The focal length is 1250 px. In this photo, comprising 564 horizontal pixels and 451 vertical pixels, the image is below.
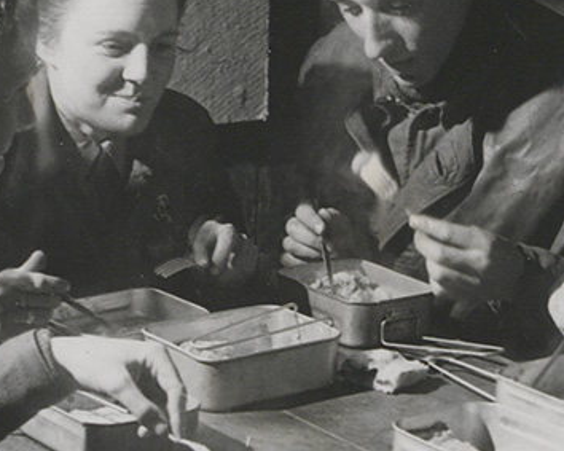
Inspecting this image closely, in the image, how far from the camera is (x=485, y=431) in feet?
6.62

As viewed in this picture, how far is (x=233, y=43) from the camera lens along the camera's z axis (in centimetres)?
310

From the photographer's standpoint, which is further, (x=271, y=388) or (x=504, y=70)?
(x=504, y=70)

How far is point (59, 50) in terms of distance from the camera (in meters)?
2.79

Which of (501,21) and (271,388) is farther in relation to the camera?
(501,21)

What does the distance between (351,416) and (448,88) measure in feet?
4.36

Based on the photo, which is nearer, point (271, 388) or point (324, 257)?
point (271, 388)

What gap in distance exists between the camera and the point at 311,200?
3.66 meters

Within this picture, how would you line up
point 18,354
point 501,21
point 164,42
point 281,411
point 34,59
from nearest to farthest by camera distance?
point 34,59 → point 18,354 → point 281,411 → point 164,42 → point 501,21

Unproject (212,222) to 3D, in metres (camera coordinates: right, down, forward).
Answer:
(-0.17, -0.01, 2.98)

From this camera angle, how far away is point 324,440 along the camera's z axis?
2.09 meters

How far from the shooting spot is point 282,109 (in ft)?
11.6

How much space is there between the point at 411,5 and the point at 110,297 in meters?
1.19

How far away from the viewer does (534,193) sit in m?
3.26

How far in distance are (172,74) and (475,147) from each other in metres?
0.86

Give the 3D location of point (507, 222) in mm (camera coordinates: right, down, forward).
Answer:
(586, -7, 3274)

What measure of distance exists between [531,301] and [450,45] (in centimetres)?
75

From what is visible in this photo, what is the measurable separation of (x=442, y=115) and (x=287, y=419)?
138 centimetres

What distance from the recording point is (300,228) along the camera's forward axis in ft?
9.35

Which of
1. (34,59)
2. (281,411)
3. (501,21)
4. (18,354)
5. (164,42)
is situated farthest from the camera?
(501,21)

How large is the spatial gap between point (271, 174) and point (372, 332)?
116 cm

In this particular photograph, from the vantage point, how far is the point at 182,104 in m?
3.05

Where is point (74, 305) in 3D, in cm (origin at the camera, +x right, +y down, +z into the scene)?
(-39, 15, 234)
